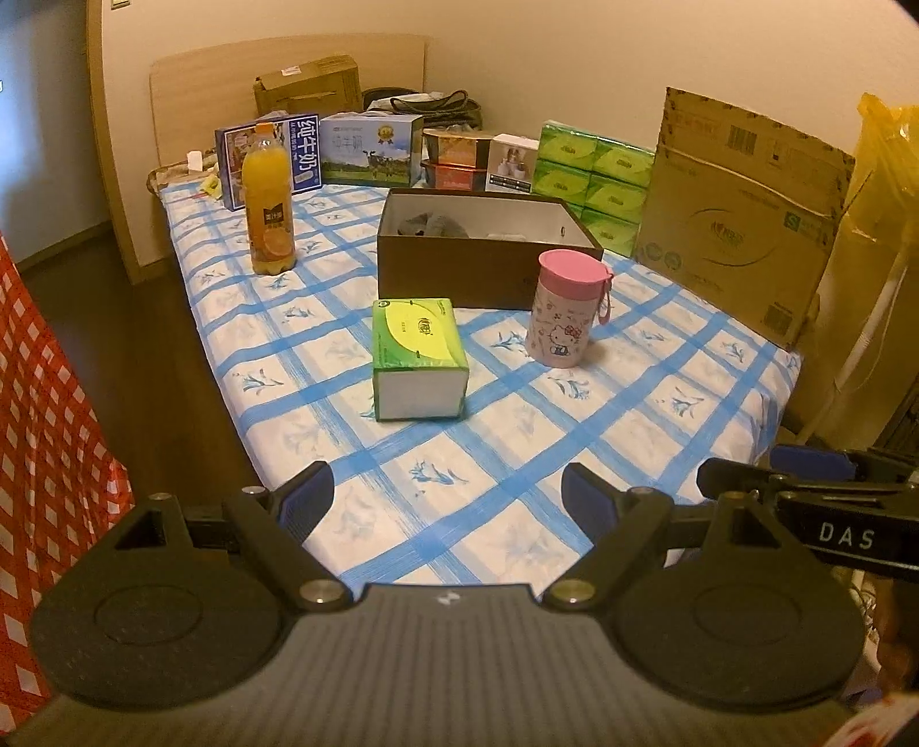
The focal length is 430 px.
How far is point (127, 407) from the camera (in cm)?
108.8
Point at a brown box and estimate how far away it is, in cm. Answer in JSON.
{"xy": [477, 270], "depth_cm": 62.3}
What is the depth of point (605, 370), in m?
0.571
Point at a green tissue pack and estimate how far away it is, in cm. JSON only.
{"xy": [419, 356], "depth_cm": 43.9}
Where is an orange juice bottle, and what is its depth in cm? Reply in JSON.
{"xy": [266, 167], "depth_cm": 61.9}
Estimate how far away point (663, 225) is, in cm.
77.9
